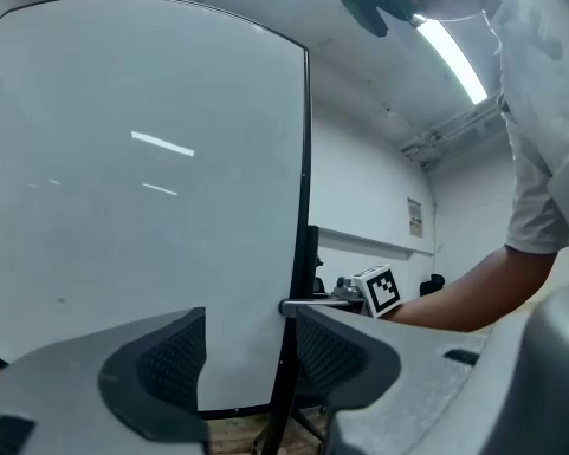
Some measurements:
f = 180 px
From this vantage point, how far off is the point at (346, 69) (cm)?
roughly 178.6 cm

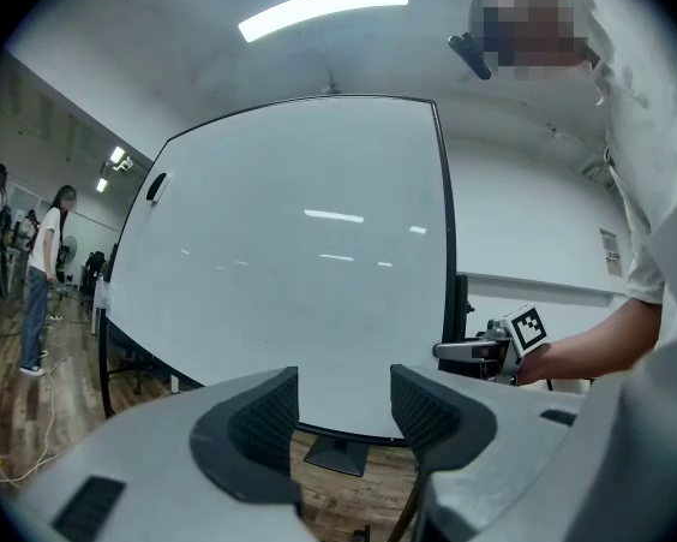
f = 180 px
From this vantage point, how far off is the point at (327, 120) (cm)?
roughly 42.2 cm

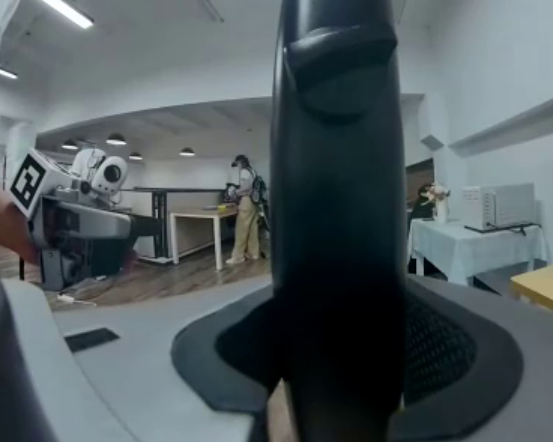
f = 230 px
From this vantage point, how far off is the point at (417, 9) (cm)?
roughly 159.7 cm

